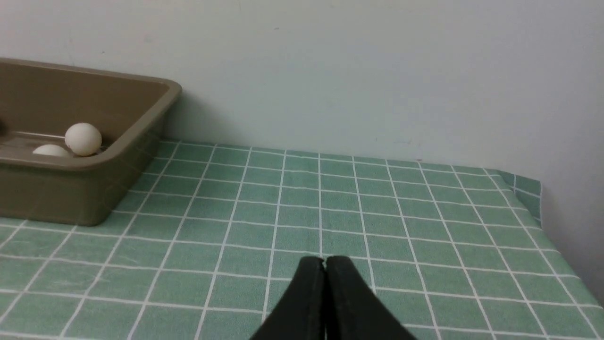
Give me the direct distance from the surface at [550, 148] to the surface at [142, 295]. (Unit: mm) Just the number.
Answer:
555
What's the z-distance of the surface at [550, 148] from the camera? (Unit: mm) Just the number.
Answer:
606
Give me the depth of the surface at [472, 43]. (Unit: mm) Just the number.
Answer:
527
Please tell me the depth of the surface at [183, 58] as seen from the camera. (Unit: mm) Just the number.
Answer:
539
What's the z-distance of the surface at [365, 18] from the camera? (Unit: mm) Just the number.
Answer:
513
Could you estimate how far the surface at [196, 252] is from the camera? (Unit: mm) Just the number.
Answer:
405
